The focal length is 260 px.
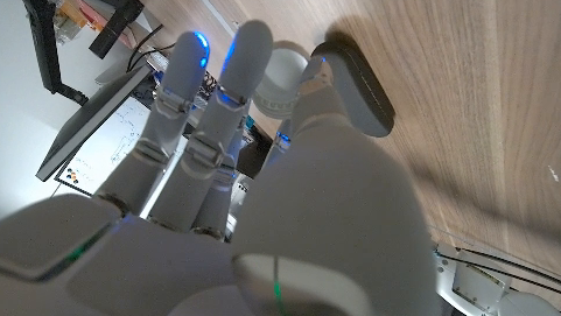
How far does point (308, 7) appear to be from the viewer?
31.0 cm

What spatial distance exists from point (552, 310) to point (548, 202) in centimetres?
14.1

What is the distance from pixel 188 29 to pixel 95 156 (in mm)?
1731

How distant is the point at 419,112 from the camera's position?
35.5cm

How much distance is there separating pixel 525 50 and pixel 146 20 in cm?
80.5

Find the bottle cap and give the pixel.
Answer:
(281,81)

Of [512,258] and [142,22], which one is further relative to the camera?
[142,22]

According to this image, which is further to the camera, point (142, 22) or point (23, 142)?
point (23, 142)

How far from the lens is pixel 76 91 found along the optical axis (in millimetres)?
808

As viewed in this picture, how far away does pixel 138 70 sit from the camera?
0.66 metres

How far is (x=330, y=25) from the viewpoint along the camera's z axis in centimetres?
31.4

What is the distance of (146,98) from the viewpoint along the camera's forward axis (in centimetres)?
174.1

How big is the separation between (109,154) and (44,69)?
1307 mm

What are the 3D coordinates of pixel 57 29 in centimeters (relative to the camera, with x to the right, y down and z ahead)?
(-113.3, -60.1, 122.8)

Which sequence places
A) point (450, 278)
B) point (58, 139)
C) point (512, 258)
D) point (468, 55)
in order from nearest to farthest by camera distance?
1. point (468, 55)
2. point (450, 278)
3. point (512, 258)
4. point (58, 139)

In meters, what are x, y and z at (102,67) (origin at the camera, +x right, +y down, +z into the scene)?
(-1.286, -0.602, 1.760)

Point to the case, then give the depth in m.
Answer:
[352, 85], 0.329 m

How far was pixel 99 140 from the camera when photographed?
5.854ft

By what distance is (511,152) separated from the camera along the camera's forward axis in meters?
0.32
